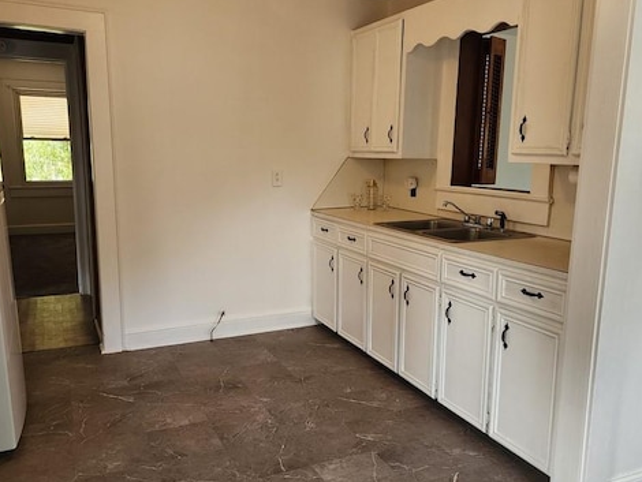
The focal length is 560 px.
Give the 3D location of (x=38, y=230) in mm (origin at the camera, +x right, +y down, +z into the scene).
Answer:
(-4385, -165, 8711)

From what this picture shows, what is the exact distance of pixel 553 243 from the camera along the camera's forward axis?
276cm

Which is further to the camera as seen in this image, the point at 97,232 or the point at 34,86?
the point at 34,86

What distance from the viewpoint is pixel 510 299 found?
2.37 metres

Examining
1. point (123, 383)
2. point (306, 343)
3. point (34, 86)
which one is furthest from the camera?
point (34, 86)

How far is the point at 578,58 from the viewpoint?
7.70 feet

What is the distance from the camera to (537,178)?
2981mm

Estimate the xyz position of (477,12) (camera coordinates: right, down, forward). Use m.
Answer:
(0.80, -1.17, 2.92)

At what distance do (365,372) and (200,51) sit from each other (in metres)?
2.30

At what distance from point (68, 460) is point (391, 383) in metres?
1.74

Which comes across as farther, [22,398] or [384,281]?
[384,281]

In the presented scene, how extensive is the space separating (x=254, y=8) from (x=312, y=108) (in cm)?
75

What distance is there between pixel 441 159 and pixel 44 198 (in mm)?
7103

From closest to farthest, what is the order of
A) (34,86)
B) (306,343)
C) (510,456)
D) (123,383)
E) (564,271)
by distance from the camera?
(564,271) → (510,456) → (123,383) → (306,343) → (34,86)

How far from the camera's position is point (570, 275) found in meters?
2.00

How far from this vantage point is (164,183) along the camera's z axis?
3.69 m

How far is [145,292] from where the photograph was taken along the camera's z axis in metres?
3.73

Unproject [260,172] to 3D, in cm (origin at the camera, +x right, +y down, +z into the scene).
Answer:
(-43, -48, 397)

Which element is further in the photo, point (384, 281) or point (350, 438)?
point (384, 281)

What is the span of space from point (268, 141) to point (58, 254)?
4.59 meters

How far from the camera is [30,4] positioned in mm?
3224

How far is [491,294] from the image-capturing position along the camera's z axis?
247cm

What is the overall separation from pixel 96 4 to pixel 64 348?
221cm
